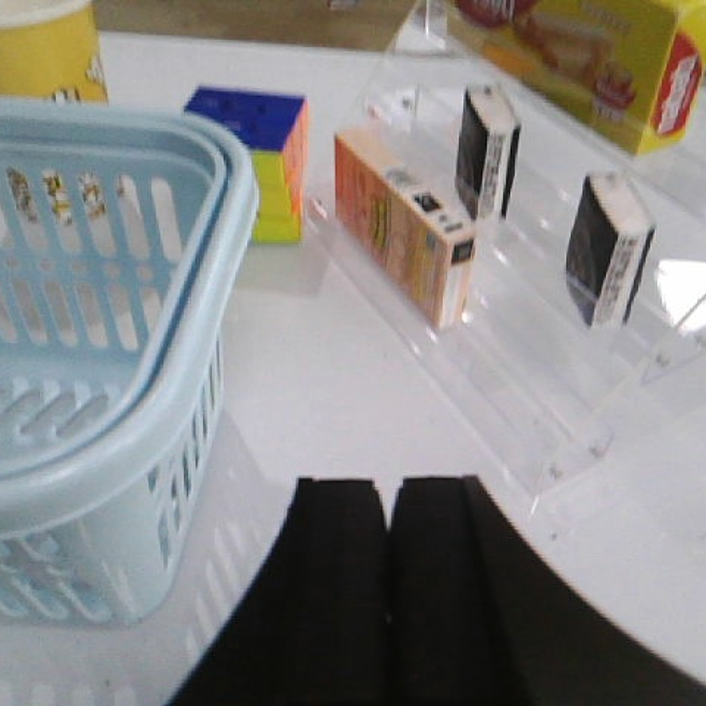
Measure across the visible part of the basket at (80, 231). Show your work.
Actual size ≈ 24.9 cm
Edges: (83, 106), (83, 622)
Size in pixels = 622 − 106 = 516 px
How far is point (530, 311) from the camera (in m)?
0.540
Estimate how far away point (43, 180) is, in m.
0.380
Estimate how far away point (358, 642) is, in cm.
7.4
